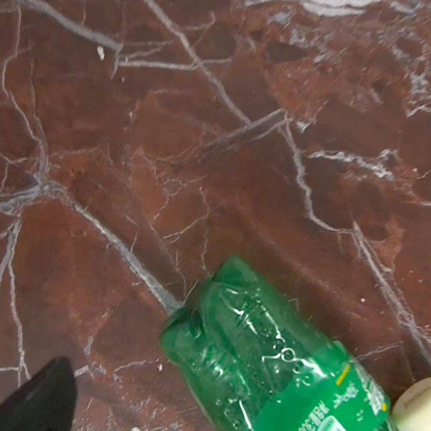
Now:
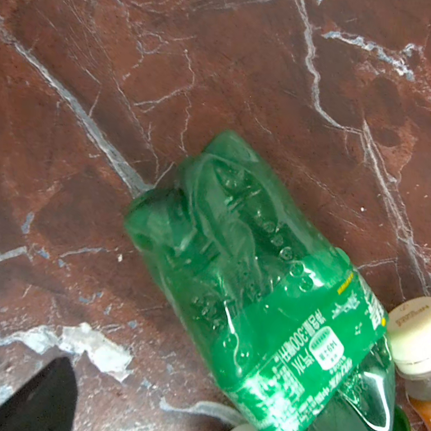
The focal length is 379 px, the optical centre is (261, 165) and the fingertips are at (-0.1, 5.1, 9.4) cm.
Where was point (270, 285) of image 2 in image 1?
[278, 382]
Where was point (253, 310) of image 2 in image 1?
[267, 406]
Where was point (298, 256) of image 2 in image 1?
[298, 355]
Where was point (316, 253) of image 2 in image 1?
[314, 350]
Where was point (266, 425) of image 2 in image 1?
out of view
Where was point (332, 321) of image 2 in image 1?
[335, 410]
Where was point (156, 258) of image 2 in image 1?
[183, 369]
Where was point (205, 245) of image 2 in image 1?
[219, 355]
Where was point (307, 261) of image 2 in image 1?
[307, 358]
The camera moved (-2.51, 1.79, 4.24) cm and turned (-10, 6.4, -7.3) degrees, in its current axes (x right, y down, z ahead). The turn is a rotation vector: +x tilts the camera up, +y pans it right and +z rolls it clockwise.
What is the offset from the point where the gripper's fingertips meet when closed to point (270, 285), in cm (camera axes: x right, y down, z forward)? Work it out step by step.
Match in image 1: (278, 382)
Lens distortion: small
With the camera's turn undone = (278, 382) rotated by (10, -6.4, 7.3) degrees = (214, 300)
Disparity in x = 214 − 270 = -56 px
Pixels from centre = 214 − 261 = -47 px
Depth = (focal length × move right − pixels from centre × move ahead) ÷ disparity = (379 × (-2.51) − (-47) × 4.24) ÷ (-56) = (-951.29 − (-199.28)) ÷ (-56) = -752.01 ÷ (-56) = 13.4 cm
Right of the camera ≈ 0.3 cm
Down from the camera ≈ 4.0 cm
Offset = (right, down, depth) − fingertips = (0.3, 4.0, 13.4) − (-0.1, 5.1, 9.4) = (0.4, -1.1, 4.0) cm
Between the fingers? no
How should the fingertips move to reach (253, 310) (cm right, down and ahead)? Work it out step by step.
Match in image 1: (267, 406)
Lens distortion: small
With the camera's turn undone = (267, 406) rotated by (10, -6.4, 7.3) degrees = (202, 320)
Disparity in x = 202 − 253 = -51 px
Pixels from centre = 202 − 261 = -59 px
Depth = (focal length × move right − pixels from centre × move ahead) ÷ disparity = (379 × (-2.51) − (-59) × 4.24) ÷ (-51) = (-951.29 − (-250.16)) ÷ (-51) = -701.13 ÷ (-51) = 13.7 cm
Right of the camera ≈ -0.3 cm
Down from the camera ≈ 4.9 cm
Offset = (right, down, depth) − fingertips = (-0.3, 4.9, 13.7) − (-0.1, 5.1, 9.4) = (-0.2, -0.2, 4.3) cm
Between the fingers? no
